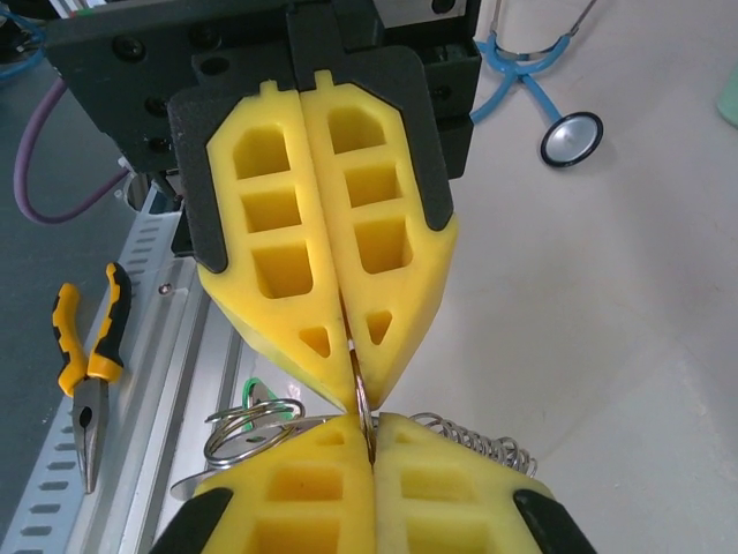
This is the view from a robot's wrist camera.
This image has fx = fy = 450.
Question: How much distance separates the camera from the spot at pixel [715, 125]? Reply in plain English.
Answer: Around 0.338m.

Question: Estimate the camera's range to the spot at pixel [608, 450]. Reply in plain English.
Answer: Around 0.222m.

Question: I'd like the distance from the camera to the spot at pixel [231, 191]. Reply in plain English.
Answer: The spot at pixel [231, 191] sits about 0.087m away.

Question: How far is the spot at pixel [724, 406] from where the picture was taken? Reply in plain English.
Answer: Looks like 0.225m.

